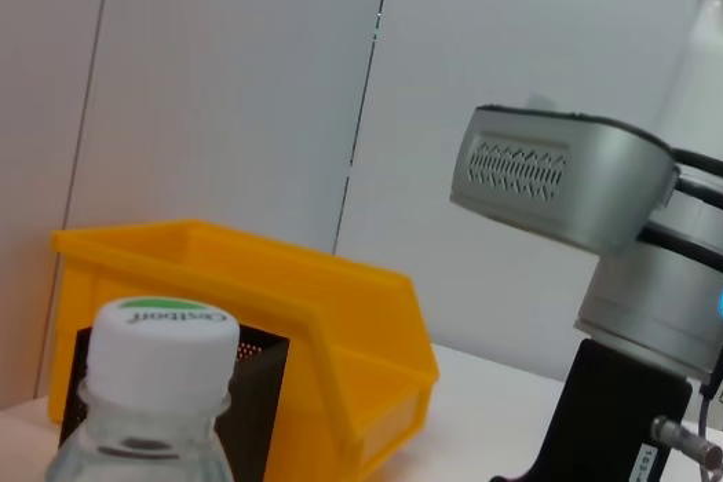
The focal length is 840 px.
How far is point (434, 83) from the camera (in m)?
0.92
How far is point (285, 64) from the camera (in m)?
0.79
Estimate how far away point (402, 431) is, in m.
0.54
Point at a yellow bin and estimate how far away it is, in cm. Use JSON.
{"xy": [362, 369], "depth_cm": 58.9}
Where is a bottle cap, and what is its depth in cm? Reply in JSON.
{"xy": [160, 351], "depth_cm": 17.9}
